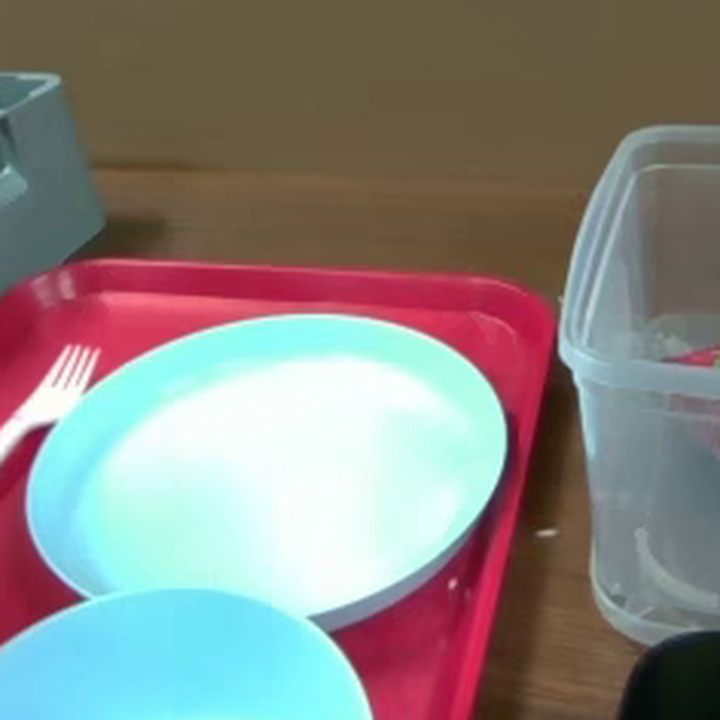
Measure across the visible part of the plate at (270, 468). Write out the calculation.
Actual size ≈ 17.9 cm
Edge pixels: (49, 435), (491, 491)
Apparent size = √((491 − 49)² + (491 − 435)²) = 446 px
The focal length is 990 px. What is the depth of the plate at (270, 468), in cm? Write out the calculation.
Distance = focal length × actual size ÷ apparent size = 990 × 17.9 ÷ 446 = 39.7 cm
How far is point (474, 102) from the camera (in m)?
0.621
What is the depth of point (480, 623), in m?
0.302
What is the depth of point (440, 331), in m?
0.481
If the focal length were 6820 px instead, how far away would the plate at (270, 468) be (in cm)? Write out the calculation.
Distance = focal length × actual size ÷ apparent size = 6820 × 17.9 ÷ 446 = 273.7 cm
